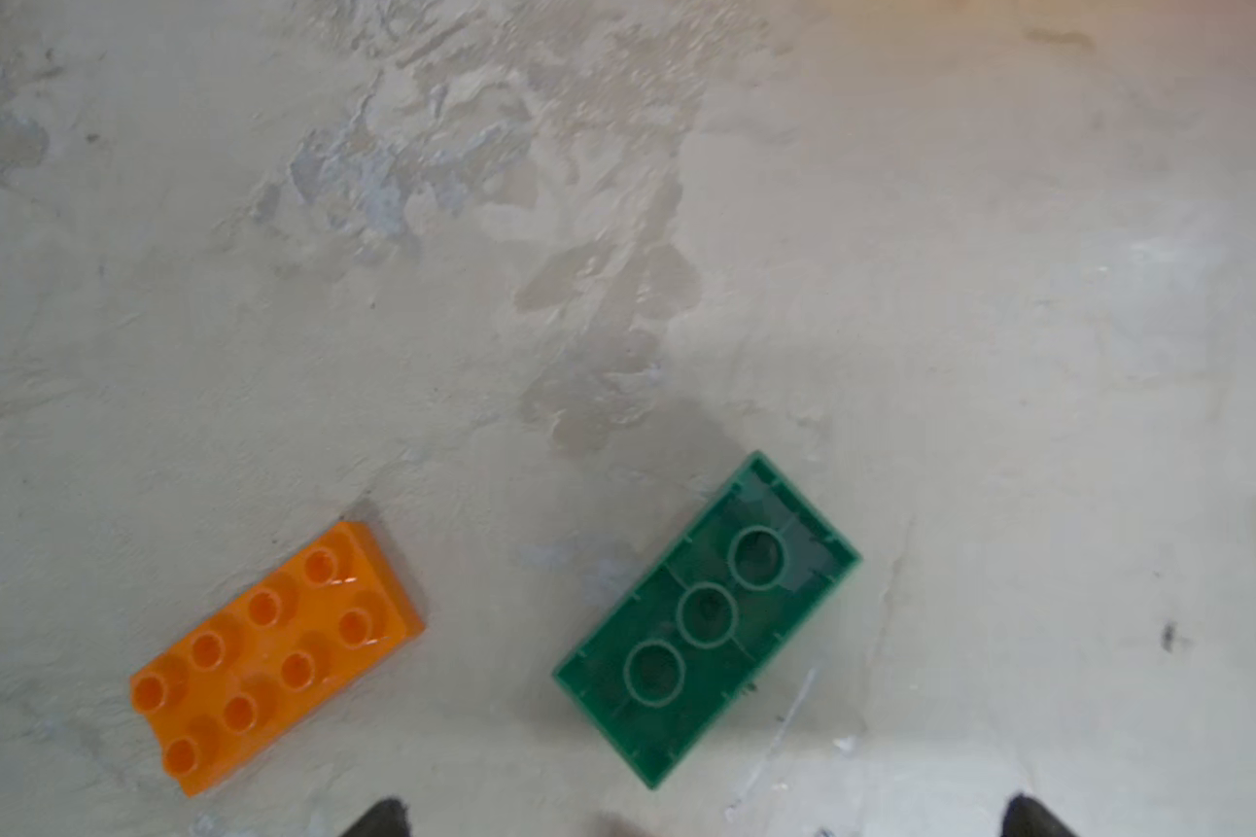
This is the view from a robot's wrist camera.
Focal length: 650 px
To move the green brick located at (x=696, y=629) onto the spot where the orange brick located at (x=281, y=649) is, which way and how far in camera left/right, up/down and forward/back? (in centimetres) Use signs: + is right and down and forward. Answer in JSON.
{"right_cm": -10.0, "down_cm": 0.8, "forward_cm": 1.4}

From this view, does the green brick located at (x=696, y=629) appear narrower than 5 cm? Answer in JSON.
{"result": true}

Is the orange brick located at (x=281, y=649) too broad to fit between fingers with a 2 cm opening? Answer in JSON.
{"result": true}

